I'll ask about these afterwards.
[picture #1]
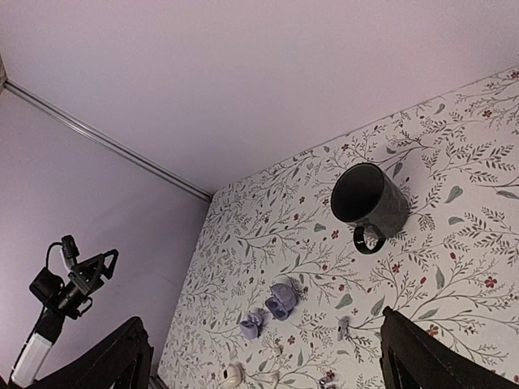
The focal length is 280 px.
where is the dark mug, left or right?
right

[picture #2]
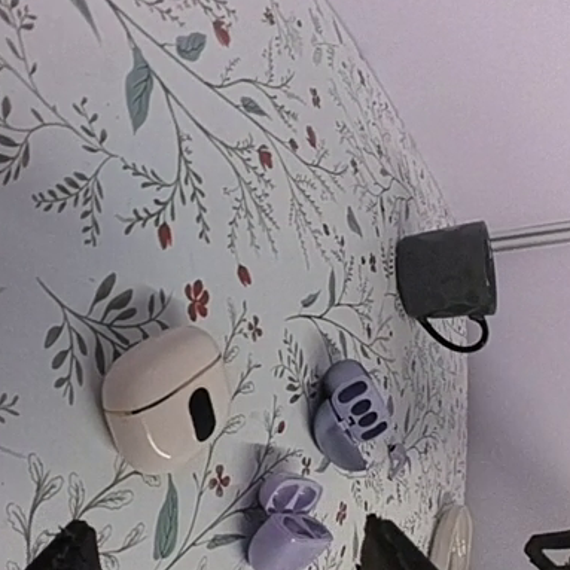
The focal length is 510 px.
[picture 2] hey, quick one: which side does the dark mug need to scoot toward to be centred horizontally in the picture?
left

